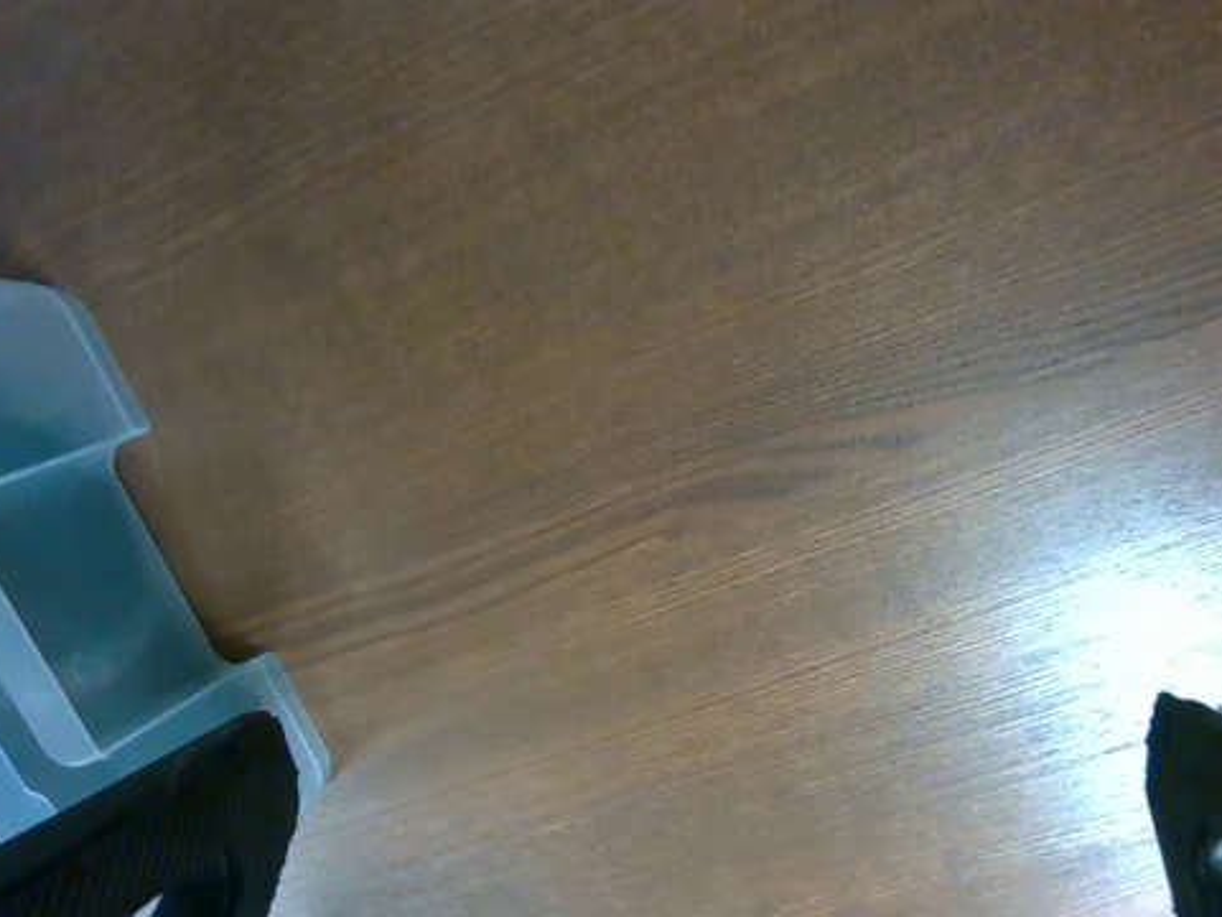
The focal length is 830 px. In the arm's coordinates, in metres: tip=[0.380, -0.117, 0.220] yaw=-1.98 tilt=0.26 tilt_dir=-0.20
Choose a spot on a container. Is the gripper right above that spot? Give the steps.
Container: pixel (49, 661)
Spot straight below the gripper: (720, 444)
Gap right in the image: about -0.208 m
Gap up in the image: about -0.058 m
Image right, in the arm's axes = (cos(yaw), sin(yaw)) = (cos(-1.98), sin(-1.98)) = (-0.398, -0.917)
Image up, in the arm's axes = (-sin(yaw), cos(yaw)) = (0.917, -0.398)
Move = gap right * image right + gap up * image up = -0.208 * (-0.398, -0.917) + (-0.058) * (0.917, -0.398) = (0.030, 0.214) m
New position = tip + move = (0.380, -0.117) + (0.030, 0.214) = (0.410, 0.097) m
Length of the move = sqrt(0.030^2 + 0.214^2) = 0.216 m
Lined up (within 0.02 m)? 0.216 >= 0.02, so no
